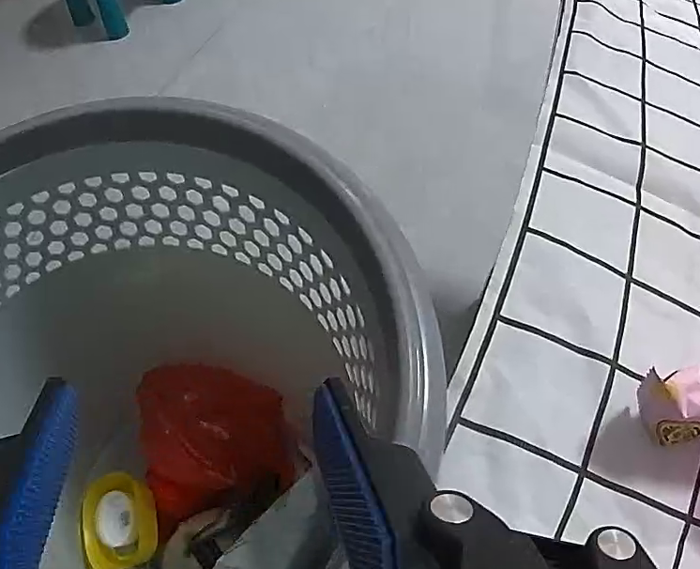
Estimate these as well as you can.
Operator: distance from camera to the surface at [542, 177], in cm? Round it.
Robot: About 23 centimeters from the camera.
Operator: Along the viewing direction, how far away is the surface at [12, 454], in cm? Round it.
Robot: The camera is 8 centimeters from the surface at [12, 454].
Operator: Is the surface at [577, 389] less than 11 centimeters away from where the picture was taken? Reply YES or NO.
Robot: NO.
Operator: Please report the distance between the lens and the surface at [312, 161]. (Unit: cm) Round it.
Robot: That's 21 centimeters.
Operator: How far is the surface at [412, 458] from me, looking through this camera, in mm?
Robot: Approximately 99 millimeters.
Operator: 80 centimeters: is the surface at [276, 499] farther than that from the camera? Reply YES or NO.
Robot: NO.
